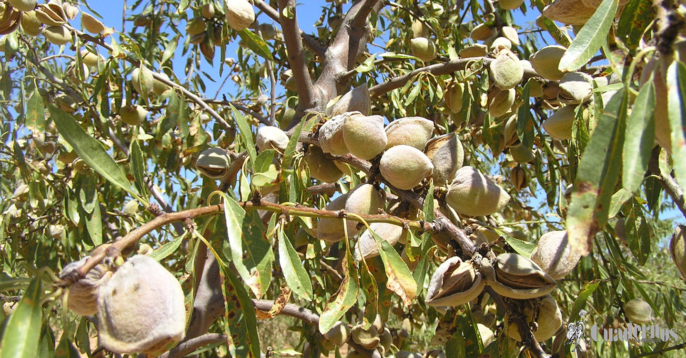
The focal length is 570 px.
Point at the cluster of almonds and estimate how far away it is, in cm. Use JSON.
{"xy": [511, 281], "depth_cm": 34.4}
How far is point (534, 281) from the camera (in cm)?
34.2
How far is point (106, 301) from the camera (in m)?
0.262
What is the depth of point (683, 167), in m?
0.219
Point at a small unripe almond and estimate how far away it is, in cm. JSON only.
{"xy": [405, 166], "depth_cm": 37.6}
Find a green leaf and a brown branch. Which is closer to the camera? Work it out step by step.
Green leaf: at (597, 176), depth ≈ 24.5 cm
Brown branch: at (243, 205), depth ≈ 33.2 cm
Depths: 24.5 < 33.2
Answer: green leaf
